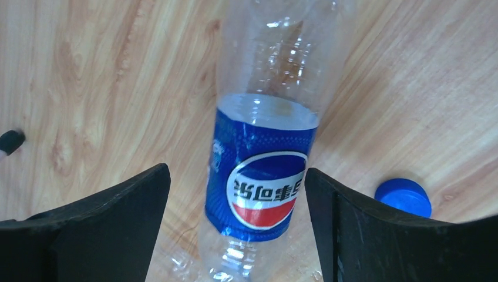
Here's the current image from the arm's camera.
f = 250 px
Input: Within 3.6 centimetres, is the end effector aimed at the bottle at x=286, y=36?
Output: no
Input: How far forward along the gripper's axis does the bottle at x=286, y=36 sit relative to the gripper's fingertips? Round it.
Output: The bottle at x=286, y=36: 7 centimetres.
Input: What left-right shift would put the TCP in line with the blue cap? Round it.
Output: Just about 10 centimetres to the right.
